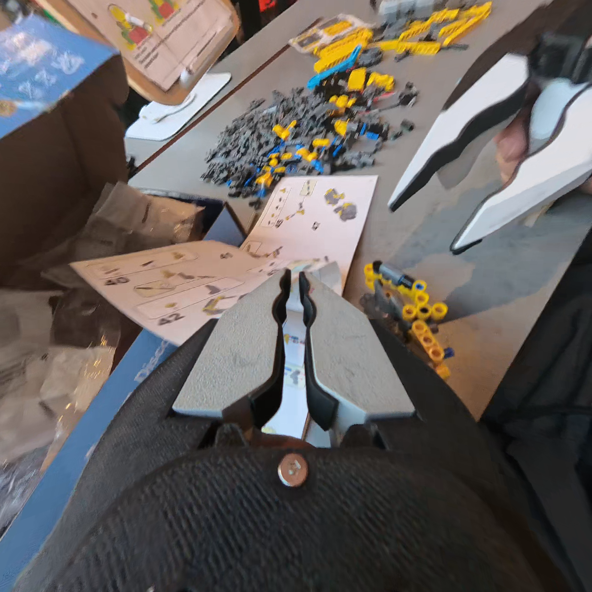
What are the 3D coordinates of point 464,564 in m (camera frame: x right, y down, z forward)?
(0.026, 0.042, 0.039)

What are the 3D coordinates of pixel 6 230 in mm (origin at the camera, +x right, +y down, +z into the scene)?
(-240, -54, 206)

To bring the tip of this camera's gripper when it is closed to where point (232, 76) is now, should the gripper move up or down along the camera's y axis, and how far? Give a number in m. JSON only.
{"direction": "up", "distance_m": 0.470}

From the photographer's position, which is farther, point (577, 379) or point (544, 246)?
point (577, 379)

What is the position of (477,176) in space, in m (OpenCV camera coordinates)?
(0.183, -0.121, 0.251)

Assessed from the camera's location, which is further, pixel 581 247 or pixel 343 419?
pixel 581 247

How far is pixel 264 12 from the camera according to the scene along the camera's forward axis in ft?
6.954

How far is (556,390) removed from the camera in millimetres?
243

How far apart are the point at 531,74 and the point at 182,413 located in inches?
10.07

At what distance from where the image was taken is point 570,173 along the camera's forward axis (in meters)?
0.118

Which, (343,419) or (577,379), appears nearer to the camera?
(343,419)

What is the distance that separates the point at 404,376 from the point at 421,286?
10.3cm

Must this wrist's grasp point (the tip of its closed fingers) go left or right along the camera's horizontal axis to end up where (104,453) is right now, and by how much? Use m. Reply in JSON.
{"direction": "left", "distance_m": 0.043}

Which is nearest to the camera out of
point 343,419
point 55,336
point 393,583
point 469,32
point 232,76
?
point 393,583

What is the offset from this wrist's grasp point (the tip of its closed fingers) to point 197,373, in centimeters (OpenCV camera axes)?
(-2.9, 3.8, -7.8)

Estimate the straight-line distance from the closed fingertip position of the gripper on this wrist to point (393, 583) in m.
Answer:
0.130

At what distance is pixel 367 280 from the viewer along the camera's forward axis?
0.653 ft

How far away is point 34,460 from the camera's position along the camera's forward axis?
0.597 feet

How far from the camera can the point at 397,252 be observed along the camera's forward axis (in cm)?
23.4

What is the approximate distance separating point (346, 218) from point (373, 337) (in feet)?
0.690

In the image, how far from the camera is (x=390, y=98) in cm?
34.9

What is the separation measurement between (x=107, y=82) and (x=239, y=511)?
0.241m

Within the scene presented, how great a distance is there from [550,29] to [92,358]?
35.3 cm

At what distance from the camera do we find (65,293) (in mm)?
219

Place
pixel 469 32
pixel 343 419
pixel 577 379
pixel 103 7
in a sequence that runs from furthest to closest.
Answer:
1. pixel 469 32
2. pixel 103 7
3. pixel 577 379
4. pixel 343 419

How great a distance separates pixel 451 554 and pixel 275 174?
14.17 inches

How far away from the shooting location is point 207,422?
0.062 metres
